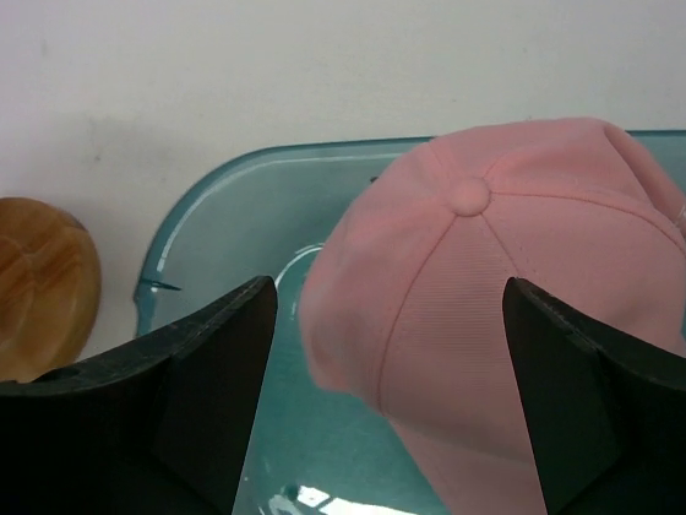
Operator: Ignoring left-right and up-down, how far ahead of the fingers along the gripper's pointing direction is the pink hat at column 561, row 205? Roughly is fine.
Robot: 3 centimetres.
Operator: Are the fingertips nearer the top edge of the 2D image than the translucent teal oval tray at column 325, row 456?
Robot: Yes.
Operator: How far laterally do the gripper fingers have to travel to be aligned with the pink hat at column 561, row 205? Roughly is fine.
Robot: Right 6 centimetres.
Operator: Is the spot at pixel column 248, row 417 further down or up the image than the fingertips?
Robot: Down.
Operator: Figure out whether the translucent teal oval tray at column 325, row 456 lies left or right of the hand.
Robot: Left.
